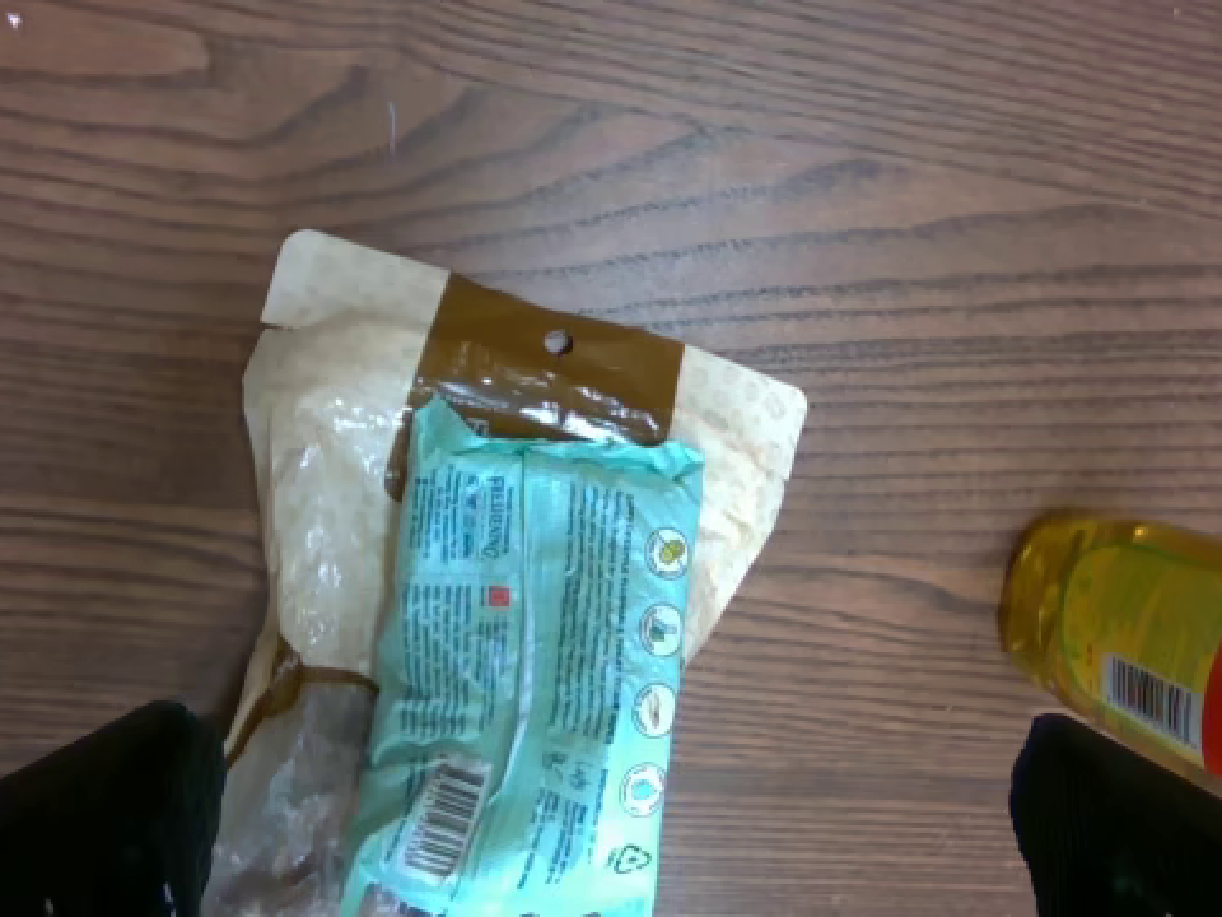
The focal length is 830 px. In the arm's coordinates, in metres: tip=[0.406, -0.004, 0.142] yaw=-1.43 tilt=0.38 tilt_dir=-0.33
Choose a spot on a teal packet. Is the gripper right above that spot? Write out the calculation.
Teal packet: pixel (505, 826)
Where the gripper would land: (523, 547)
Error right in the picture ≈ -0.005 m
Error up in the picture ≈ -0.066 m
Picture right, in the arm's axes = (cos(yaw), sin(yaw)) = (cos(-1.43), sin(-1.43)) = (0.140, -0.990)
Picture up, in the arm's axes = (-sin(yaw), cos(yaw)) = (0.990, 0.140)
Move = error right · picture right + error up · picture up = -0.005 · (0.140, -0.990) + (-0.066) · (0.990, 0.140) = (-0.066, -0.004) m
Target = tip + move = (0.406, -0.004) + (-0.066, -0.004) = (0.340, -0.008) m
Length of the move = √((-0.066)² + (-0.004)²) = 0.066 m
Lined up (within 0.02 m)? 0.066 ≥ 0.02, so no
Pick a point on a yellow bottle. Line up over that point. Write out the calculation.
Yellow bottle: pixel (1159, 622)
Where the gripper would land: (523, 547)
Error right in the picture ≈ 0.173 m
Error up in the picture ≈ -0.026 m
Picture right, in the arm's axes = (cos(yaw), sin(yaw)) = (cos(-1.43), sin(-1.43)) = (0.140, -0.990)
Picture up, in the arm's axes = (-sin(yaw), cos(yaw)) = (0.990, 0.140)
Move = error right · picture right + error up · picture up = 0.173 · (0.140, -0.990) + (-0.026) · (0.990, 0.140) = (-0.002, -0.175) m
Target = tip + move = (0.406, -0.004) + (-0.002, -0.175) = (0.404, -0.179) m
Length of the move = √((-0.002)² + (-0.175)²) = 0.175 m
Lined up to begin with (within 0.02 m)? 0.175 ≥ 0.02, so no
